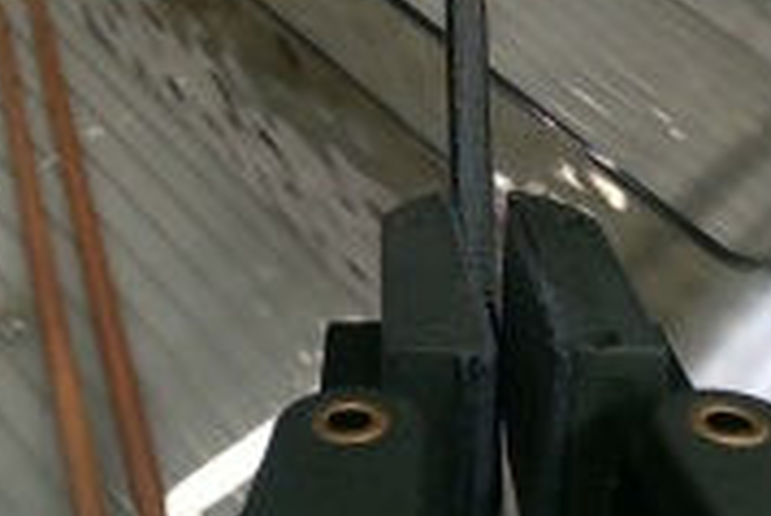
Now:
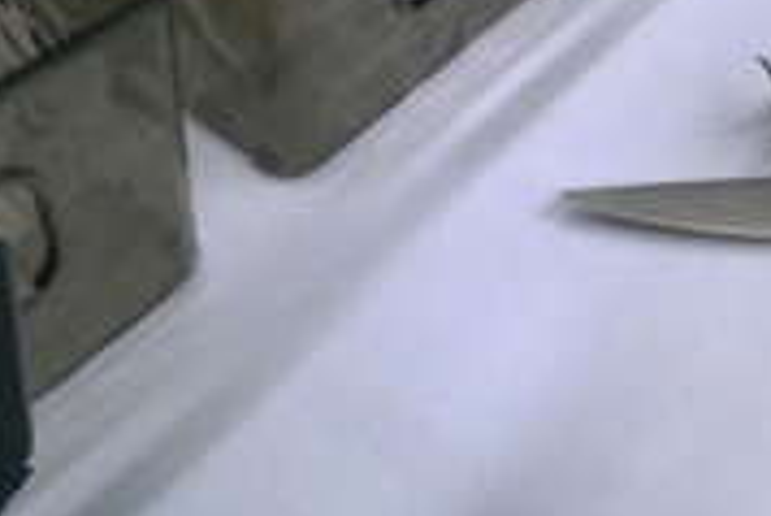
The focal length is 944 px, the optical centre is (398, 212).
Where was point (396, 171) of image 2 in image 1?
hidden
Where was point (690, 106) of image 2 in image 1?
out of view
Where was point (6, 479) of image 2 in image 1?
on the gripper
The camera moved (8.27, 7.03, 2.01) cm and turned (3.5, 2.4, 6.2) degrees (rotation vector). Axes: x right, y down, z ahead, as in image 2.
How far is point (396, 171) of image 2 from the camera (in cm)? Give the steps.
Same point in image 1: hidden, so can't triangulate
Depth ~ 23.0 cm
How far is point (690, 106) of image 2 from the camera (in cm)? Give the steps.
Same point in image 1: out of view, so can't triangulate
Depth ~ 25.4 cm
